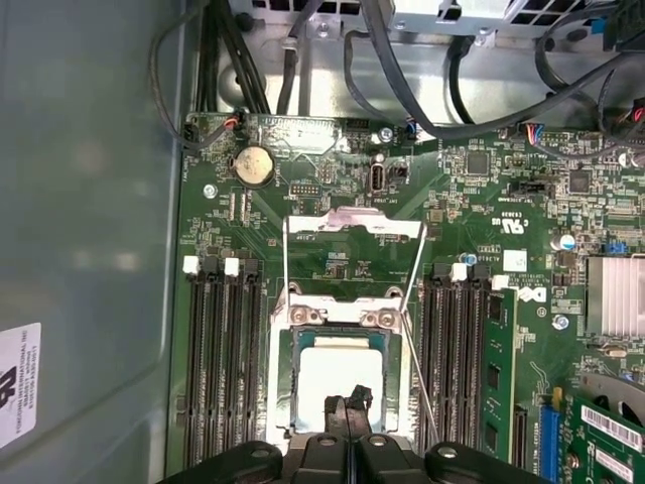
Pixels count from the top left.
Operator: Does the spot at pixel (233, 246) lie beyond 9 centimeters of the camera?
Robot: Yes
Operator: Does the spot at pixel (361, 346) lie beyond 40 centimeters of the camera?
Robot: No
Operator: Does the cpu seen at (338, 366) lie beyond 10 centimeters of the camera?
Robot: Yes
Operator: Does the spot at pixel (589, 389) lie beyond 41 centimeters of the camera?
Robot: No
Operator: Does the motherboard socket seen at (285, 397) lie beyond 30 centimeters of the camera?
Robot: No
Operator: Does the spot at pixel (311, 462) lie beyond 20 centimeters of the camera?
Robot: No
